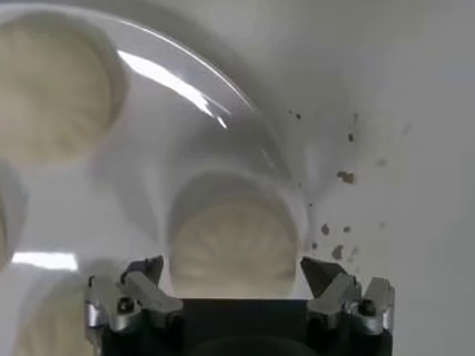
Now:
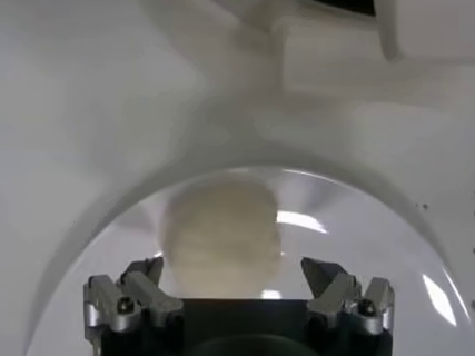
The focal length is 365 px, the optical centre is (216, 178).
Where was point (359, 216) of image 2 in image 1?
[216, 106]
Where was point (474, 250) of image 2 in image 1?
[338, 174]
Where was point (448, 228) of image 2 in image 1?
[317, 146]
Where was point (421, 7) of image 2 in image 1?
out of view
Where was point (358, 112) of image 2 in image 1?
out of view
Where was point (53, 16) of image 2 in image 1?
out of view
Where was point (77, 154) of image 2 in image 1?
out of view
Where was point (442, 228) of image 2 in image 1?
[310, 144]
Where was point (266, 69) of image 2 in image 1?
out of view
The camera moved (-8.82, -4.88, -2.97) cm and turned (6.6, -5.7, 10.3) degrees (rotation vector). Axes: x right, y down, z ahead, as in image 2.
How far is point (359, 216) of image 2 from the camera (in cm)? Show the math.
Match in image 1: (216, 106)
Lens distortion: small
With the camera's turn undone = (216, 106) rotated by (-6.6, 5.7, -10.3) degrees = (243, 146)
Shift in x = 243 − 359 = -116 px
Pixels from centre = 243 − 216 = 27 px
Depth = (focal length × move right − pixels from centre × move ahead) / shift = (365 × (-8.82) − 27 × (-2.97)) / (-116) = (-3219.3 − (-80.19)) / (-116) = -3139.11 / (-116) = 27.1 cm
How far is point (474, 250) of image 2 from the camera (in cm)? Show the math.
Match in image 1: (338, 174)
Lens distortion: small
With the camera's turn undone = (338, 174) rotated by (-6.6, 5.7, -10.3) degrees = (381, 191)
Shift in x = 381 − 474 = -93 px
Pixels from centre = 381 − 216 = 165 px
Depth = (focal length × move right − pixels from centre × move ahead) / shift = (365 × (-8.82) − 165 × (-2.97)) / (-93) = (-3219.3 − (-490.05)) / (-93) = -2729.25 / (-93) = 29.3 cm
